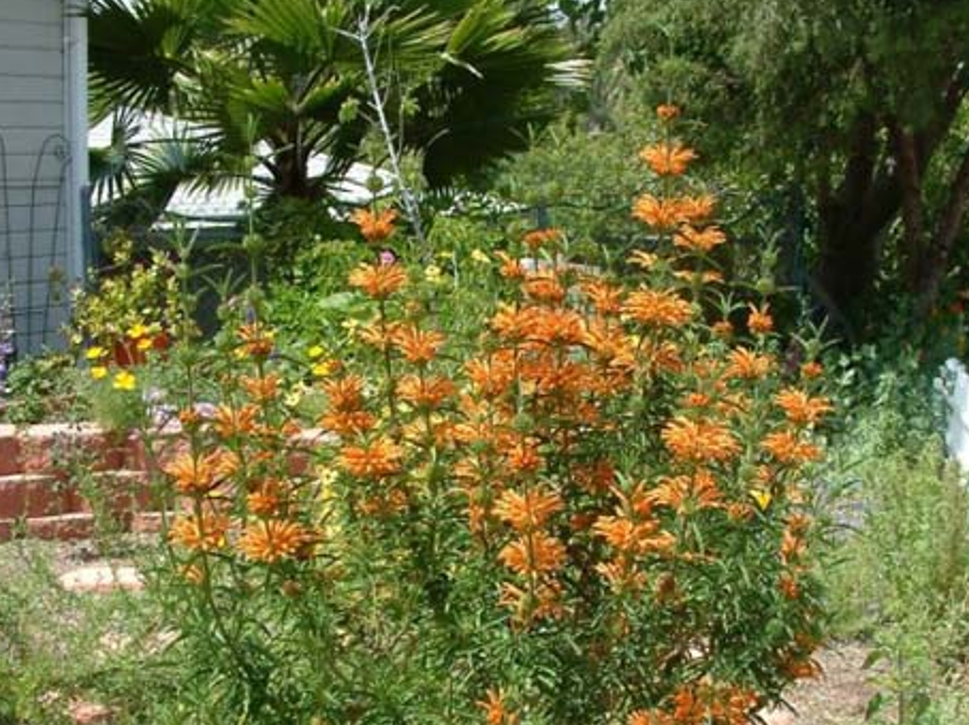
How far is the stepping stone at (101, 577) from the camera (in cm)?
575.4
